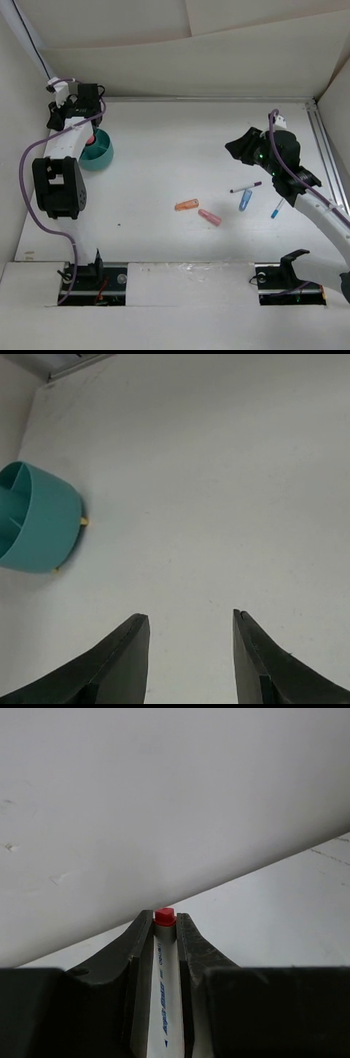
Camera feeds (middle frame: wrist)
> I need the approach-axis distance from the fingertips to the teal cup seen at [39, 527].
0.300 meters ahead.
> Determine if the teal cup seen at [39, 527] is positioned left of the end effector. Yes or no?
Yes
